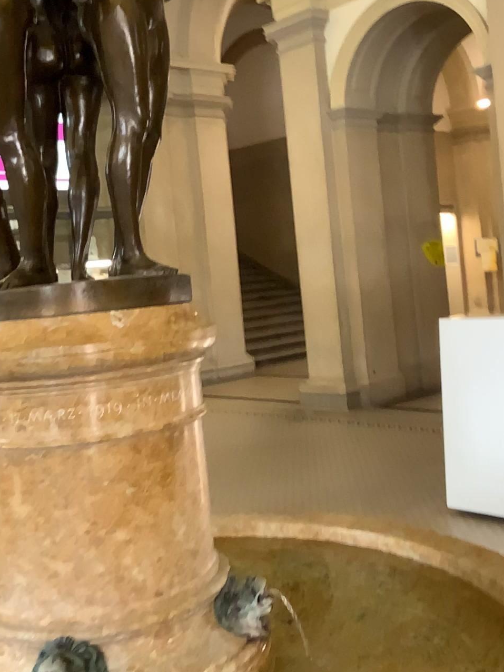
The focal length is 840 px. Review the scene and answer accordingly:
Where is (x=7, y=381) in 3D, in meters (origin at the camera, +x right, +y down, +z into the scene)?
(-0.43, 0.08, 1.51)

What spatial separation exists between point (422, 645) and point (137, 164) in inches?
47.7

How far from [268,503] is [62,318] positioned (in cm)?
359

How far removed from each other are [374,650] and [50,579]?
77 cm

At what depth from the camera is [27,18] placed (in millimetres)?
1567

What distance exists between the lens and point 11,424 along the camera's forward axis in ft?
5.01

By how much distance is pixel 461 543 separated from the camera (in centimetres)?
223

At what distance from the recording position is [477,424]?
479 cm

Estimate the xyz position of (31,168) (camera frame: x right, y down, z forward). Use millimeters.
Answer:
(-414, -314, 1578)

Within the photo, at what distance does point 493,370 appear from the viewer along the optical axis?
4685mm

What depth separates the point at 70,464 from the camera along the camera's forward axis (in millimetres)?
1521

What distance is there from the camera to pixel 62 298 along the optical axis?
1516 mm

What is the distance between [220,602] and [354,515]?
3.12 feet

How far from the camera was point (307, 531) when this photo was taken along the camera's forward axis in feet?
8.16

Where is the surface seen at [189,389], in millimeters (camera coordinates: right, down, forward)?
(-120, 102, 1639)

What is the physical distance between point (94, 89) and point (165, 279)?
41 centimetres

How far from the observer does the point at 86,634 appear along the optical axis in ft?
5.05
